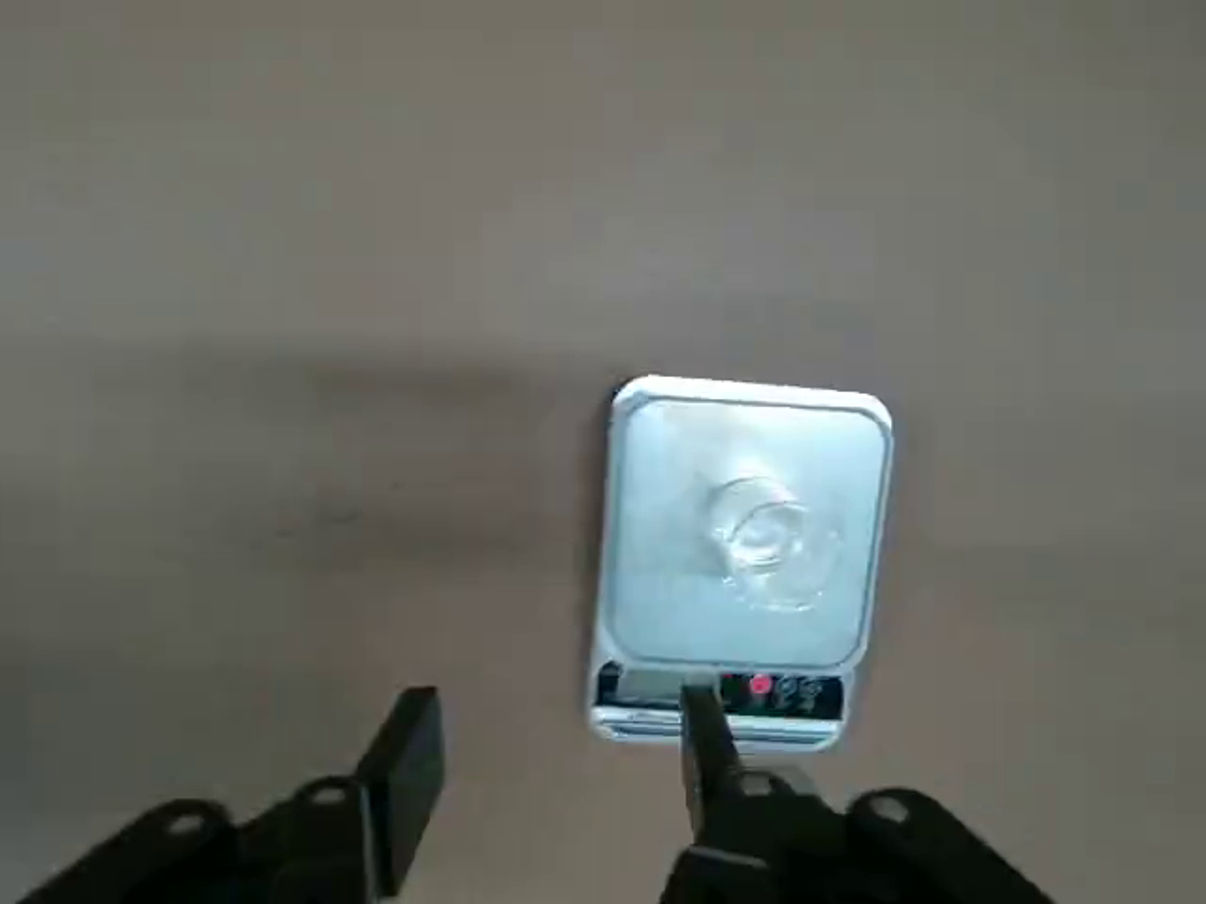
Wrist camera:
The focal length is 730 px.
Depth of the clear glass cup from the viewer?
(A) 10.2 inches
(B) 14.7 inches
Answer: (B)
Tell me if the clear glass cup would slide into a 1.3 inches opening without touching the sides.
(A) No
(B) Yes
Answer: (A)
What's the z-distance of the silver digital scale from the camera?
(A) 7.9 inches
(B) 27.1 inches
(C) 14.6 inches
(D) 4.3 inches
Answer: (C)
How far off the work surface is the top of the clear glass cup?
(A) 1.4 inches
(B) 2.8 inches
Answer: (A)
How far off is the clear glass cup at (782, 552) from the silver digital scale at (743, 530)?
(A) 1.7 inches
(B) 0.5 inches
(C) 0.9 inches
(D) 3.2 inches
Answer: (C)
